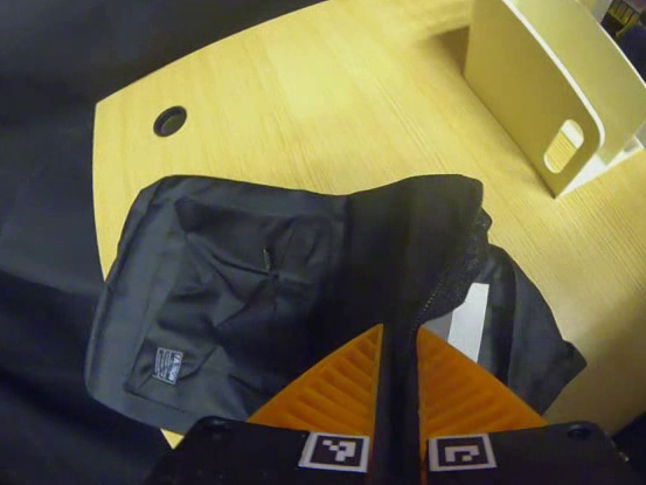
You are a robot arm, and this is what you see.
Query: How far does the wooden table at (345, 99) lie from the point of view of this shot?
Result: Around 44.4 centimeters
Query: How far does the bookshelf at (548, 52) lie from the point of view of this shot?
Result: Around 23.3 centimeters
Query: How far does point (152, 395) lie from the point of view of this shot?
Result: Around 30.1 centimeters
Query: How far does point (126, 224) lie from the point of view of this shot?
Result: Around 36.6 centimeters
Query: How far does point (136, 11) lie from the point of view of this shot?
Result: Around 38.6 centimeters
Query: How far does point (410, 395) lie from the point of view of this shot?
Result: Around 10.2 centimeters
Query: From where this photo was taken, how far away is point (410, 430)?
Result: Around 8.6 centimeters
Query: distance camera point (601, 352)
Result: Around 29.7 centimeters
